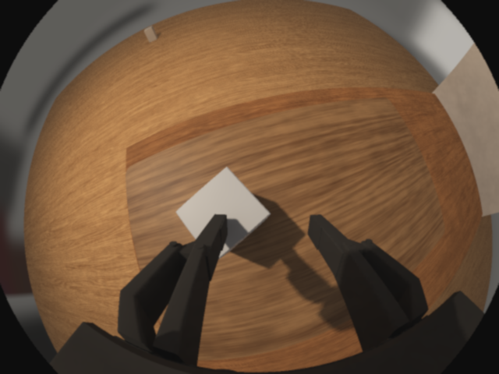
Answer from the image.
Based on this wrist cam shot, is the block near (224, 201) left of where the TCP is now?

Yes.

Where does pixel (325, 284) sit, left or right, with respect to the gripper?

Right.

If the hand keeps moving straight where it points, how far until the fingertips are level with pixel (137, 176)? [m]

0.113 m.

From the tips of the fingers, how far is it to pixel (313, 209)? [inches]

4.4 in.

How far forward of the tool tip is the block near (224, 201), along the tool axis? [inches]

0.6 in.

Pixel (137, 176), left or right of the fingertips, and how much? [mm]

215 mm to the left.

